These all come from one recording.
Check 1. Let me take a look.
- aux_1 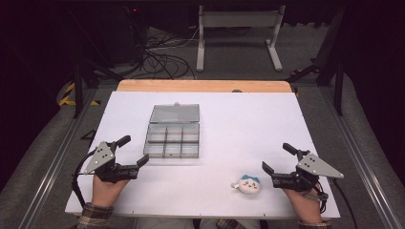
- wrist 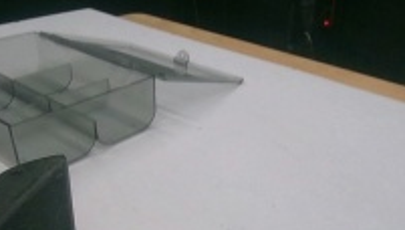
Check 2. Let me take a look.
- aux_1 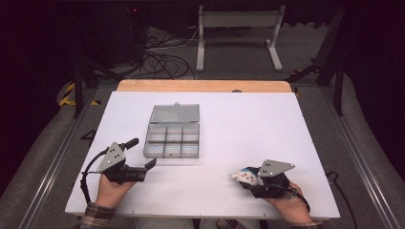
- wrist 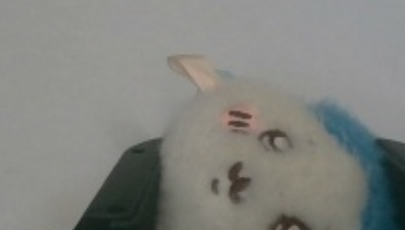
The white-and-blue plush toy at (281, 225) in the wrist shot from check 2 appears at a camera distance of 7cm.
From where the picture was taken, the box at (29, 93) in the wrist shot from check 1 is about 38cm away.
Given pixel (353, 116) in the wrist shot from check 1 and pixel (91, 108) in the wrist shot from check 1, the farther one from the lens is pixel (353, 116) in the wrist shot from check 1.
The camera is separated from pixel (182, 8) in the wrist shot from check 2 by 18cm.
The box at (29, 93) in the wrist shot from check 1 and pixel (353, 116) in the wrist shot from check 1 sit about 29cm from each other.
